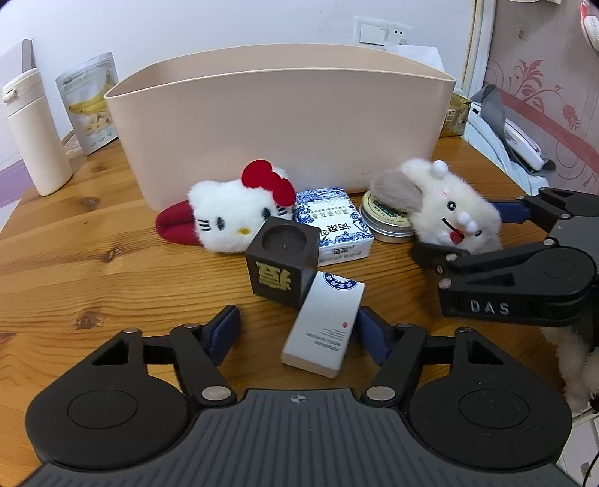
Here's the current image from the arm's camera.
Based on this photo, what's the distance between the surface at [168, 171] and the surface at [219, 217]? Roughly is fine.
Answer: approx 57 mm
how far away is the surface at [231, 176] from the camera in this shot
Roughly is fine.
Answer: Somewhere near 195 mm.
Tell me the distance from the camera to the surface at [219, 217]. Roughly is fine.
Answer: Roughly 170 mm.
camera distance: the surface at [153, 230] less than the surface at [410, 320]?
Answer: no
Is distance camera to the surface at [168, 171] smaller than 300 mm?
Answer: yes
Check whether the distance from the camera to the surface at [319, 39] is below 300 mm.
Answer: no
What's the depth to the surface at [506, 88]? Roughly is fine.
Answer: The camera is 525 mm from the surface at [506, 88].
